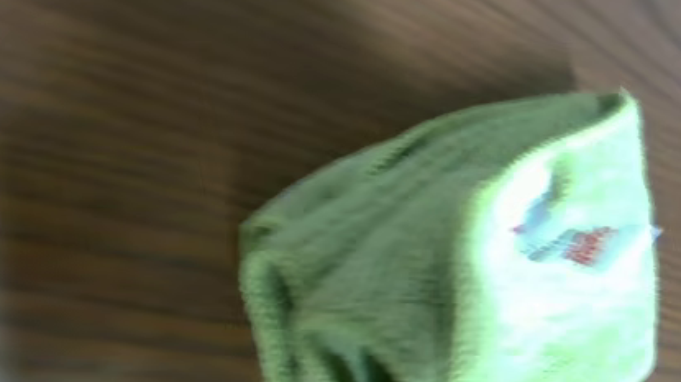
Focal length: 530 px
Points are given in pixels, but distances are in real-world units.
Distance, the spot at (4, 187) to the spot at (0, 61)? I'd say 2.9 centimetres.
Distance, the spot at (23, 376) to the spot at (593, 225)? I'd say 16.0 centimetres.
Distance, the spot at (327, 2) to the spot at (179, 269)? I'd say 9.2 centimetres.
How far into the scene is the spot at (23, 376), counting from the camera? 12.0 centimetres from the camera.
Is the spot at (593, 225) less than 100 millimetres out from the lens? no
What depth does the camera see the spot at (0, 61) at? About 12.0 centimetres from the camera.
